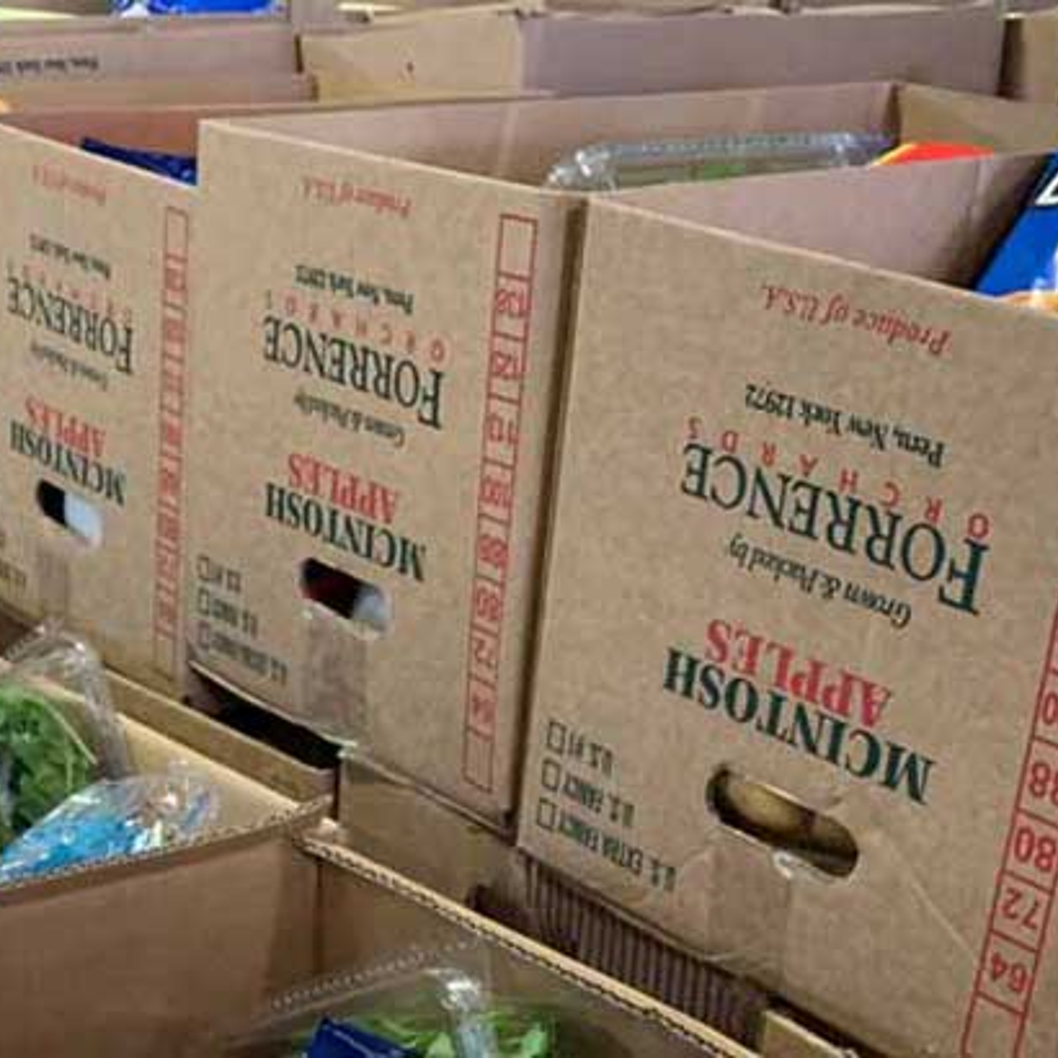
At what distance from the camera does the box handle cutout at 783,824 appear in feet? 5.3 feet
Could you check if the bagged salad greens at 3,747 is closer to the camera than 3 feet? no
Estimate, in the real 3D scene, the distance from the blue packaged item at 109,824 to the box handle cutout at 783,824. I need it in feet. 1.3 feet
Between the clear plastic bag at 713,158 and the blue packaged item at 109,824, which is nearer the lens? the blue packaged item
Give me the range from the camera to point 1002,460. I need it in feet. 4.8 feet
